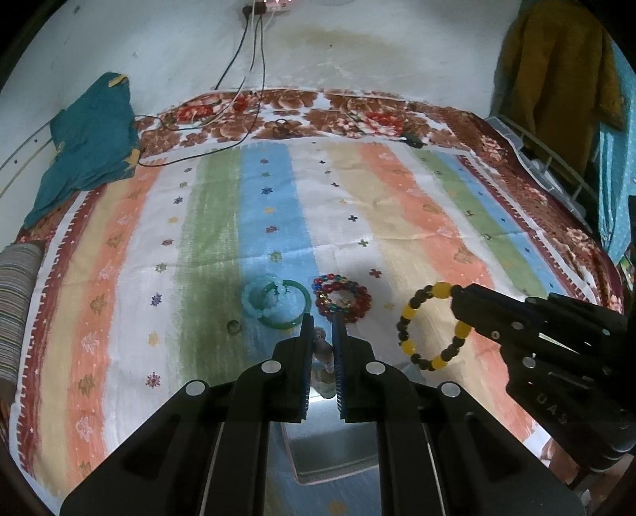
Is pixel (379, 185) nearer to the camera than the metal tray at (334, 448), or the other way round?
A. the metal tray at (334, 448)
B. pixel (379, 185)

A

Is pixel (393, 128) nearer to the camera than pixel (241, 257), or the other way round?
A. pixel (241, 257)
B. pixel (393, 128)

A

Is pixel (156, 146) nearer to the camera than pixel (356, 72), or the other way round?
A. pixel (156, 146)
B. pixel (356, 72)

A

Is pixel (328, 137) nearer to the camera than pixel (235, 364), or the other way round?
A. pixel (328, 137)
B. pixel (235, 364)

B

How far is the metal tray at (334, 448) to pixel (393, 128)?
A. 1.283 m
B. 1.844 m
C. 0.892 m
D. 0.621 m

C

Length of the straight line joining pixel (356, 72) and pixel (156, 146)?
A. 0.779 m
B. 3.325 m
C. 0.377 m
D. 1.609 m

A

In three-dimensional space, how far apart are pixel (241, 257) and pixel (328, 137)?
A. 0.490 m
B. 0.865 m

A

